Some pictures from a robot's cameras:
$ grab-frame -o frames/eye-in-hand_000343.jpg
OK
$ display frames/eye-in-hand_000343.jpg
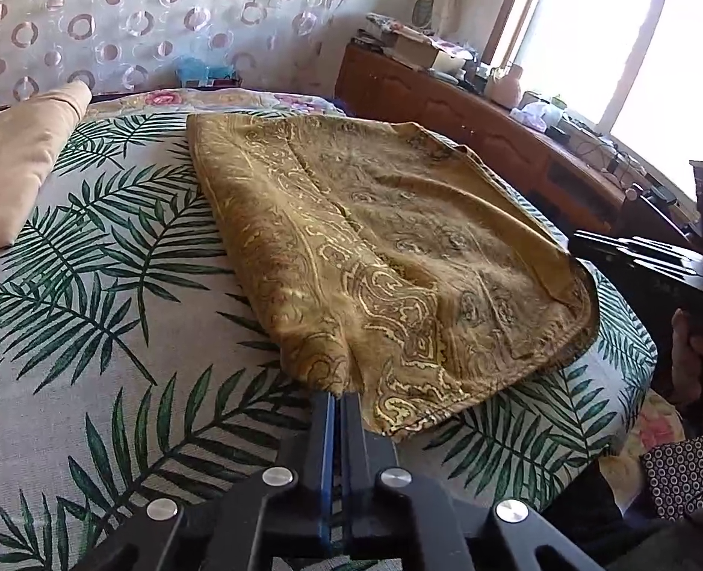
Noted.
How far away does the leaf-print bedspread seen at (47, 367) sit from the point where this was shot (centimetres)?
12.5 cm

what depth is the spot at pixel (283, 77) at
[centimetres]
194.0 cm

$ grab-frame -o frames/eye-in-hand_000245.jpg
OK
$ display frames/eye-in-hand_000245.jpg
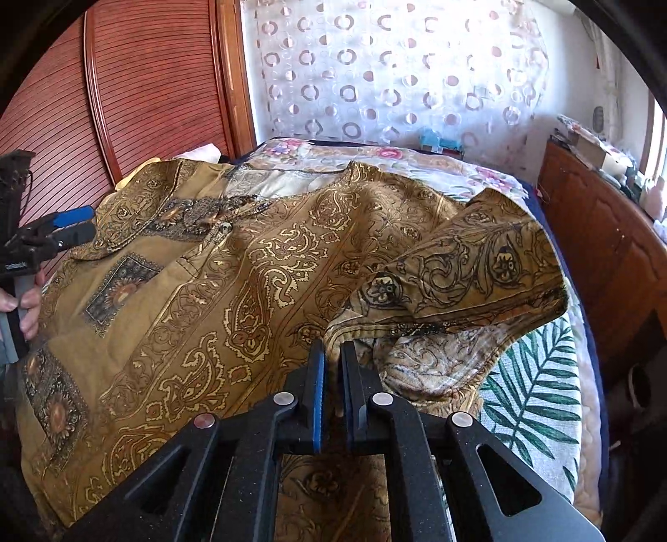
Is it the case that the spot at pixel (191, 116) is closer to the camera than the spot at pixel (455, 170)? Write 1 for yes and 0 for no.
1

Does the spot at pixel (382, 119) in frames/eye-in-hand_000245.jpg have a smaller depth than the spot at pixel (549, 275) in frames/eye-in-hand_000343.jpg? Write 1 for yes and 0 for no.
0

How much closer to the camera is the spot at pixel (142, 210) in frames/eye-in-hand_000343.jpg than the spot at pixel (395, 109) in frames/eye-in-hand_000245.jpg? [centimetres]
131.6 cm

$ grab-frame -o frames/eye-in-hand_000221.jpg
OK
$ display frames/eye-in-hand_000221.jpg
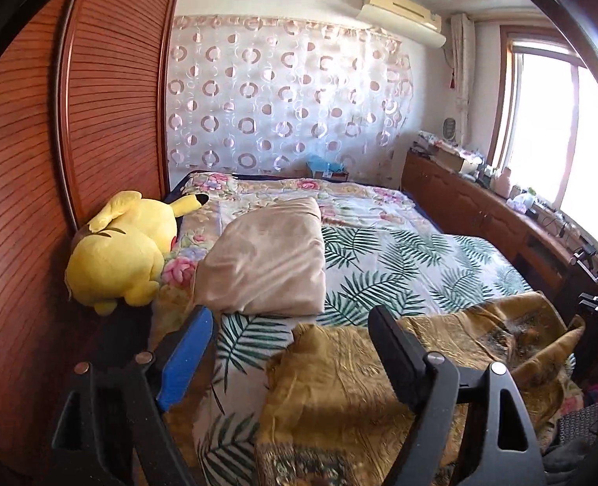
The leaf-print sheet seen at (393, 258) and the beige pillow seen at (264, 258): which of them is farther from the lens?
the leaf-print sheet

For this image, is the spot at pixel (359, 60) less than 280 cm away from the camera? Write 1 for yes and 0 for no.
1

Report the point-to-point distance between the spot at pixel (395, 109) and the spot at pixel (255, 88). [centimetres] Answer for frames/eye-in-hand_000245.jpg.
122.0 cm

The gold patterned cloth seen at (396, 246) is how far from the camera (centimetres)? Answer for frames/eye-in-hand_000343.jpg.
23.9 cm

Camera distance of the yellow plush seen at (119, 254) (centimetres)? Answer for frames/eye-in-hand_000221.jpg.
40.6 cm

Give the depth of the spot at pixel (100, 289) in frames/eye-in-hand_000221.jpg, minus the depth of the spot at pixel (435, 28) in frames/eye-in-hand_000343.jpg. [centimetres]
-145.0 cm

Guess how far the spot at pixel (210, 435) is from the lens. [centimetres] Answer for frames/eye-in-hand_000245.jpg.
5.8 cm

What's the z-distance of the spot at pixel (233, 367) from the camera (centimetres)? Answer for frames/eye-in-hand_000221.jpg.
21.4 cm

